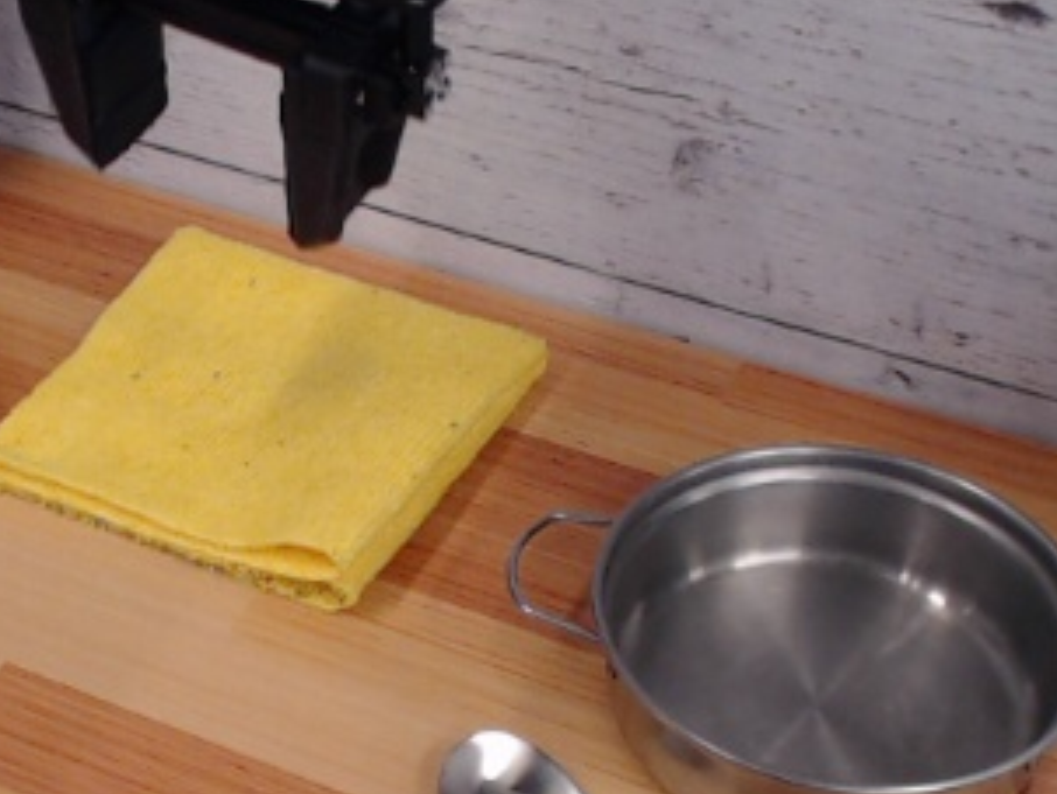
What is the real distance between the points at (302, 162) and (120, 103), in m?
0.058
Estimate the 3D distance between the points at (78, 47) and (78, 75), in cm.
0.7
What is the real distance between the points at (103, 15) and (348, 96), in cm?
6.6
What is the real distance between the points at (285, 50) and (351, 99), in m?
0.021
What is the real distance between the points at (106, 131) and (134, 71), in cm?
1.4
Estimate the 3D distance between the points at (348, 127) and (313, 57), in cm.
1.5
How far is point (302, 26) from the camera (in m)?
0.404
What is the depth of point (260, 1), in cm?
40.9
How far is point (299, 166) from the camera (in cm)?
41.4
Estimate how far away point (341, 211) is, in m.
0.421
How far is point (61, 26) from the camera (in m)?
0.425
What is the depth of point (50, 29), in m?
0.427
